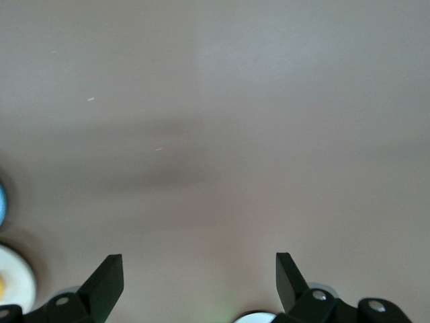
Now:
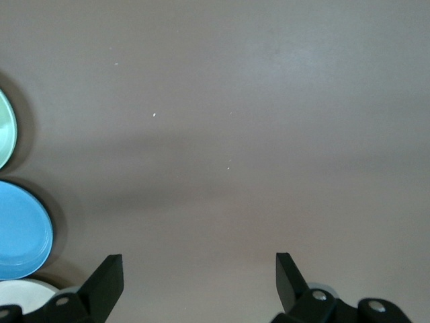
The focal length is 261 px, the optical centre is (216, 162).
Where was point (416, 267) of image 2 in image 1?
[332, 242]
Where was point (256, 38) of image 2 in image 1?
[181, 29]
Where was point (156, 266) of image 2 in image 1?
[101, 232]
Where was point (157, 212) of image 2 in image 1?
[99, 185]
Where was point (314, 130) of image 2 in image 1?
[236, 115]
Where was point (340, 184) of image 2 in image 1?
[262, 165]
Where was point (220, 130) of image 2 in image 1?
[152, 113]
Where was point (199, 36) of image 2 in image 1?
[129, 26]
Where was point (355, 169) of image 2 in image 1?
[276, 153]
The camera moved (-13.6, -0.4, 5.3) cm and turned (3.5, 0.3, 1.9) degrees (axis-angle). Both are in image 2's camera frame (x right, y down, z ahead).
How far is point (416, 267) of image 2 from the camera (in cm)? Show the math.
In image 1: (332, 242)
Lens distortion: small
Corrected for the turn = (332, 242) rotated by (-3.5, -0.3, -1.9) degrees = (336, 256)
Disparity in x = 336 - 416 = -80 px
Pixels from centre = 336 - 216 = 120 px
Depth = (focal length * move right - pixels from centre * move ahead) / disparity = (261 * (-13.6) - 120 * 5.3) / (-80) = (-3549.6 - 636) / (-80) = -4185.6 / (-80) = 52.3 cm
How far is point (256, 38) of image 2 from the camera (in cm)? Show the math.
In image 1: (181, 29)
Lens distortion: small
Corrected for the turn = (181, 29) rotated by (-3.5, -0.3, -1.9) degrees = (177, 50)
Disparity in x = 177 - 256 = -79 px
Pixels from centre = 177 - 216 = -39 px
Depth = (focal length * move right - pixels from centre * move ahead) / disparity = (261 * (-13.6) - (-39) * 5.3) / (-79) = (-3549.6 - (-206.7)) / (-79) = -3342.9 / (-79) = 42.3 cm
